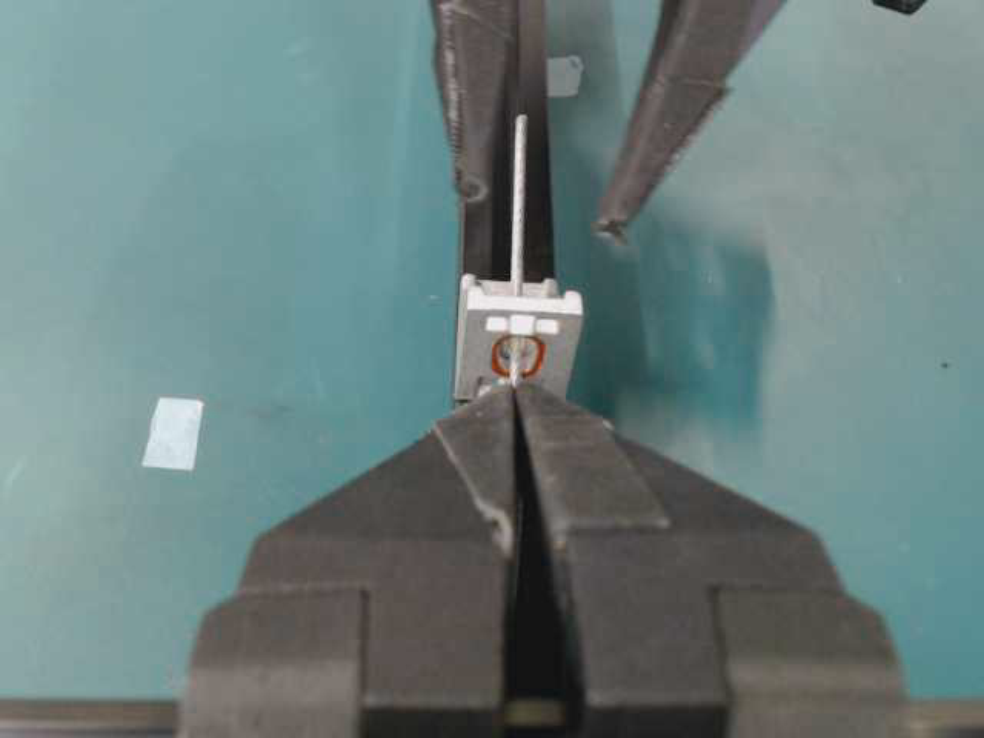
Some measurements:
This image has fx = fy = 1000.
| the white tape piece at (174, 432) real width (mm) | 10 |
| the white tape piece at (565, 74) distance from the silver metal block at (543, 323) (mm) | 157 |
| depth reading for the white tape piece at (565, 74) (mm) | 298 |
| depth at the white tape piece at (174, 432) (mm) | 217 |
